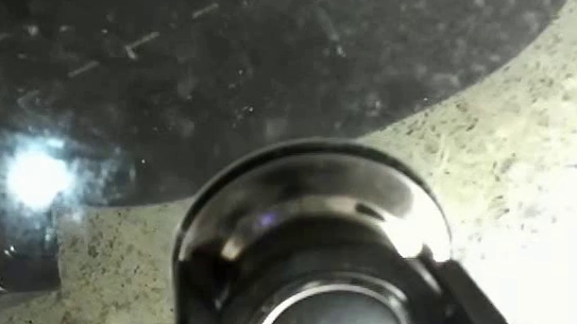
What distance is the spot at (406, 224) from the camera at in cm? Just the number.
16.9
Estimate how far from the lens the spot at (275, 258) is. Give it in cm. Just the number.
15.1
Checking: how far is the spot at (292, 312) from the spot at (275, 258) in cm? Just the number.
1.1
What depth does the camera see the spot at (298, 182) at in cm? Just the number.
16.7
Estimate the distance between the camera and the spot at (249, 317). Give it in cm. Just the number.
14.9
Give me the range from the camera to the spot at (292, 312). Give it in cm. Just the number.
14.9
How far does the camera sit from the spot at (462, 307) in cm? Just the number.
15.2
